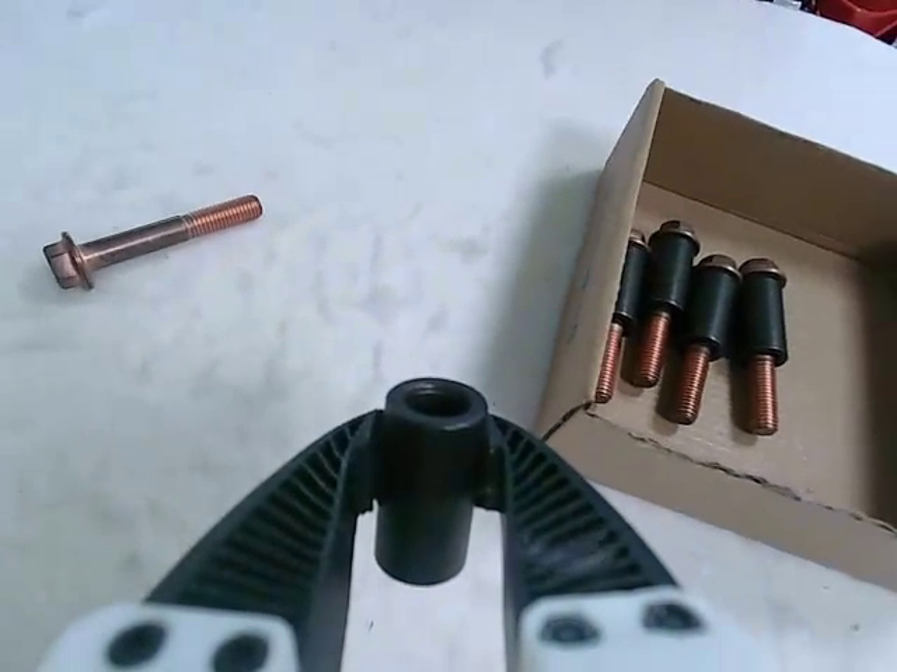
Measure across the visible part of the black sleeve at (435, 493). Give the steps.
Real size ≈ 4.2 cm
Edges: (435, 378), (435, 583)
Size in pixels = 583 - 378 = 205 px
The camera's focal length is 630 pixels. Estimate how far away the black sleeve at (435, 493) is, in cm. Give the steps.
Distance = focal length × real size / size in pixels = 630 × 4.2 / 205 = 12.9 cm
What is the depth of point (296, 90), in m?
0.290
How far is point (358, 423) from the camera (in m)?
0.130
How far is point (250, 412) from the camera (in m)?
0.210
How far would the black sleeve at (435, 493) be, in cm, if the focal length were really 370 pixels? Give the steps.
Distance = focal length × real size / size in pixels = 370 × 4.2 / 205 = 7.6 cm
